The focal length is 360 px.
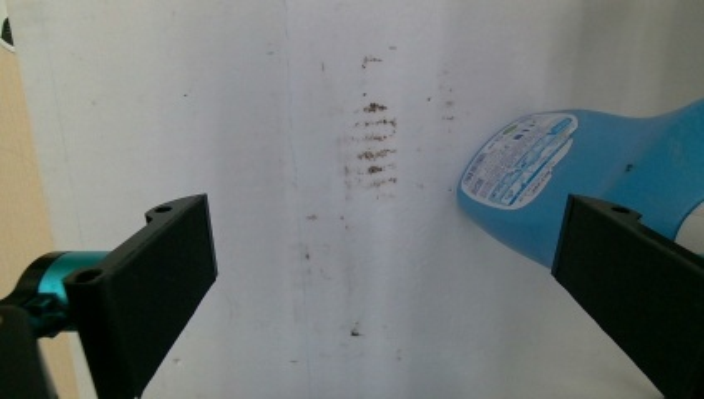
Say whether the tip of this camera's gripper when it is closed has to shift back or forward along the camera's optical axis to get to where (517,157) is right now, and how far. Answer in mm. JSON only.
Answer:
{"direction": "forward", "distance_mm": 91}

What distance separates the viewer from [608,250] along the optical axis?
0.079 m

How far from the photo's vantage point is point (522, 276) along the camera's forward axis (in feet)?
0.933

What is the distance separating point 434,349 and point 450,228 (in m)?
0.104

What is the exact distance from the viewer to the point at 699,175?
0.103 meters

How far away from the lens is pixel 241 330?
0.980ft

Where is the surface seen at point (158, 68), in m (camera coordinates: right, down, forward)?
(-0.144, -0.097, 0.265)

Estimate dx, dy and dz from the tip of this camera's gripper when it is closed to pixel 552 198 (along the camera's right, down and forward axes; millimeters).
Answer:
(76, -8, 40)

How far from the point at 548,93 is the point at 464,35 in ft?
0.246

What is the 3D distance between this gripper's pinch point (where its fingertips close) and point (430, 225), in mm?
174

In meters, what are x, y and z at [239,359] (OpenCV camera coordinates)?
(-0.095, 0.135, 0.304)

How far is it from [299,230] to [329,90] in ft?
0.355

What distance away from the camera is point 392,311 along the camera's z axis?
29.2cm

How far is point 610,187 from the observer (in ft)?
0.375

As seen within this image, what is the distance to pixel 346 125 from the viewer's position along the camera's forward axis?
0.880 ft

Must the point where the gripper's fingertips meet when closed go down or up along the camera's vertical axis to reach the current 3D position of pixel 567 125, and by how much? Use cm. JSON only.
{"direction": "up", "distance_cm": 4.6}

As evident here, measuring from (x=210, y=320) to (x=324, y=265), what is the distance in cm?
10.8

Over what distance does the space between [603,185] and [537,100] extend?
0.164m

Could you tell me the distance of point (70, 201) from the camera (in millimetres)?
285

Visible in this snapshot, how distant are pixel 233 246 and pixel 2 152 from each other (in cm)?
19.9

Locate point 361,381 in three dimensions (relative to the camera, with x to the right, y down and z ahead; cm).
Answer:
(0.7, 15.4, 30.4)

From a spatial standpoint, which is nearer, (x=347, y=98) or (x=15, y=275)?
(x=347, y=98)

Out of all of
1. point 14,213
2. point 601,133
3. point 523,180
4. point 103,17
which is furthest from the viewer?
point 14,213

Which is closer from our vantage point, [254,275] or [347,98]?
[347,98]

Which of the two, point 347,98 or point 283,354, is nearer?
point 347,98

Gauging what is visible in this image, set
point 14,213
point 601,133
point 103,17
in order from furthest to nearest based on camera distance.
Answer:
1. point 14,213
2. point 103,17
3. point 601,133

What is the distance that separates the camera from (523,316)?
0.952 feet
